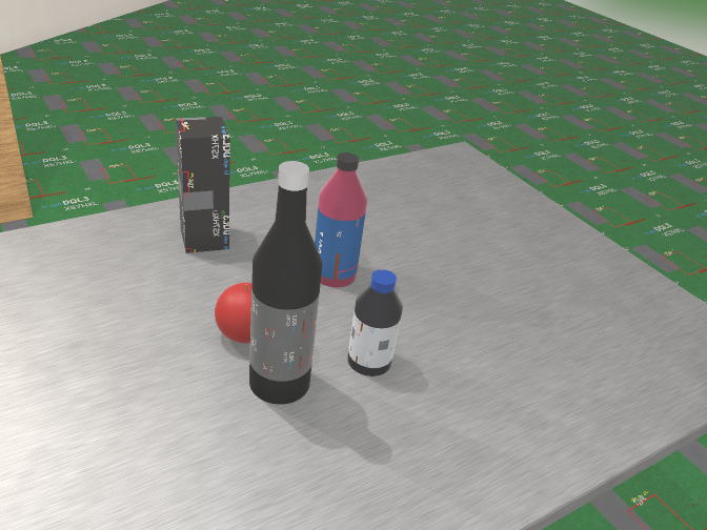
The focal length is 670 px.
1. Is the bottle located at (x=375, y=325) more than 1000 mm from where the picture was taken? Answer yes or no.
no
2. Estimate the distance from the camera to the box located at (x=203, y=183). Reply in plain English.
Estimated at 961 mm.
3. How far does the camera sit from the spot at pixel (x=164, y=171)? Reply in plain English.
Around 2680 mm.
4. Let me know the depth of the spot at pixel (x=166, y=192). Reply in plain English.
About 2554 mm from the camera.
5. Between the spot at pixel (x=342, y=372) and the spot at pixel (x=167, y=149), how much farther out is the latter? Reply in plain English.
The spot at pixel (x=167, y=149) is farther by 1974 mm.
